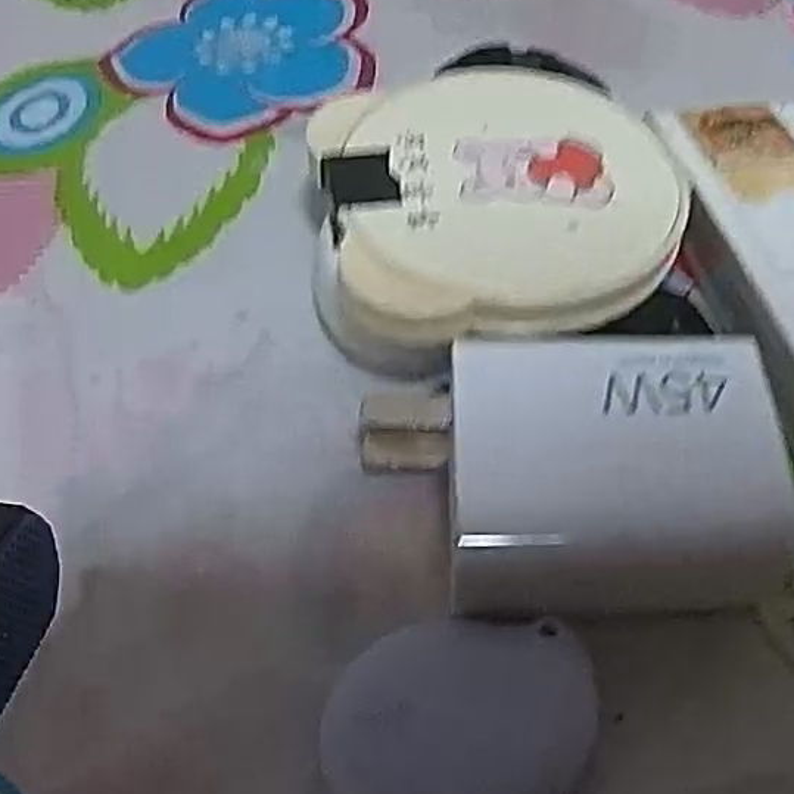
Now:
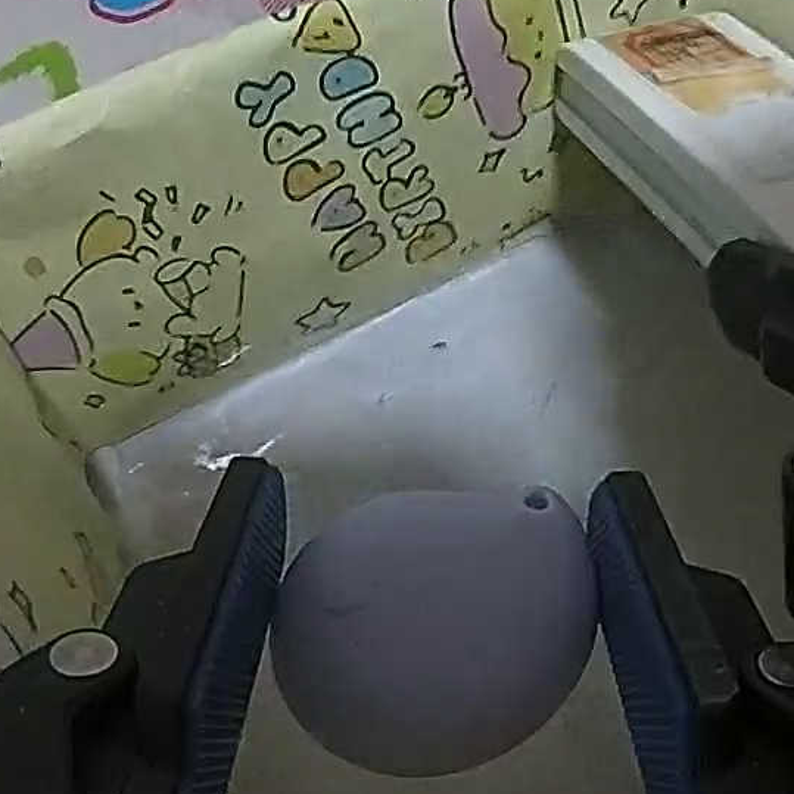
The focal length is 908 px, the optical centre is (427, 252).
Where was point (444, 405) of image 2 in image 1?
out of view
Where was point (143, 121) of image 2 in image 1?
out of view
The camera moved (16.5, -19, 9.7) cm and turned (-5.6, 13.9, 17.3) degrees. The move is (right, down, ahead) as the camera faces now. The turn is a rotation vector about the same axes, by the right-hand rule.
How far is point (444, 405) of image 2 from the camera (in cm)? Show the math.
In image 1: out of view, so can't triangulate
Estimated depth ~ 20.7 cm
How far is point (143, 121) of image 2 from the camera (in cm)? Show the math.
In image 1: out of view, so can't triangulate
Estimated depth ~ 14.7 cm
